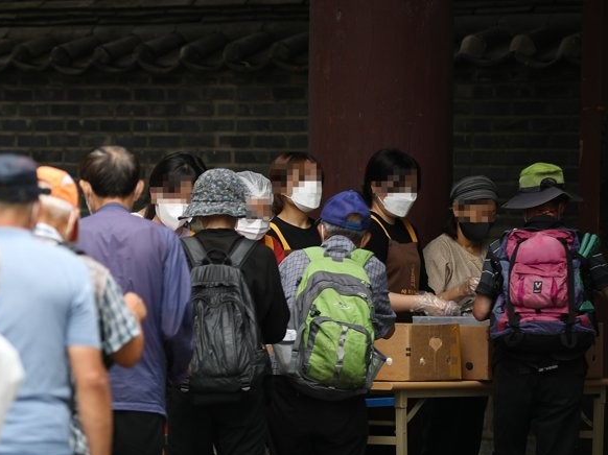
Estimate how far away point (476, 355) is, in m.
18.734
